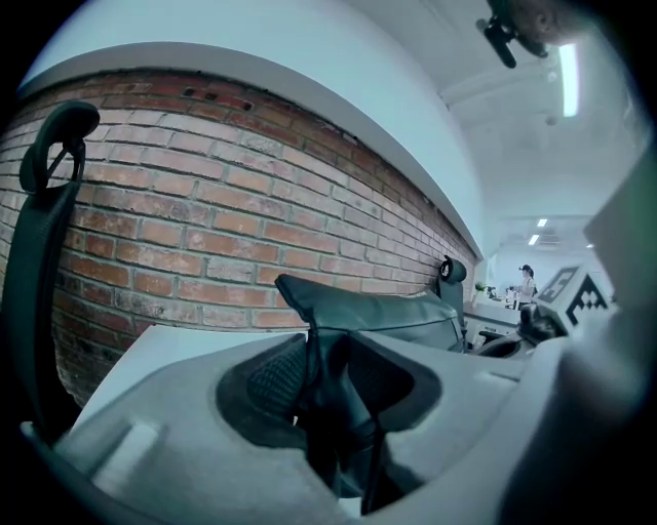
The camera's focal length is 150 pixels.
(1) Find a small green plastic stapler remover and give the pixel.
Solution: I can't find the small green plastic stapler remover in this picture.
